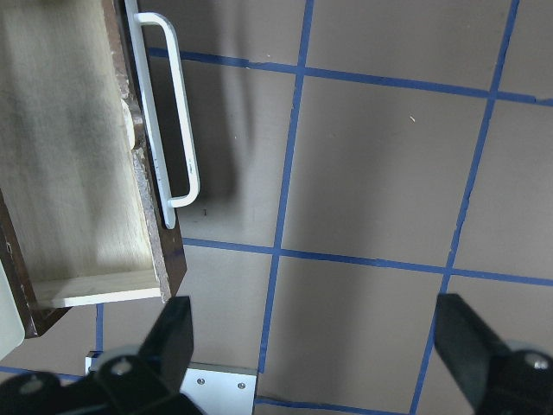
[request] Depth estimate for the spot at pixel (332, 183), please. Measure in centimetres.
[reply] Approximately 52.3 centimetres.
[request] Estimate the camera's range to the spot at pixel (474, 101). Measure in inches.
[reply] Approximately 19.5 inches.
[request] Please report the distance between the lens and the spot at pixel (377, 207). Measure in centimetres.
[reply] Approximately 53.2 centimetres.
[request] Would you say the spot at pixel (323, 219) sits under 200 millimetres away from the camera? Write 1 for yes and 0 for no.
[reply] 0
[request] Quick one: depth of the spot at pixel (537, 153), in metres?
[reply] Approximately 0.514 metres.
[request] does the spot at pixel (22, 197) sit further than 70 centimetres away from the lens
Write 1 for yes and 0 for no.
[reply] 0
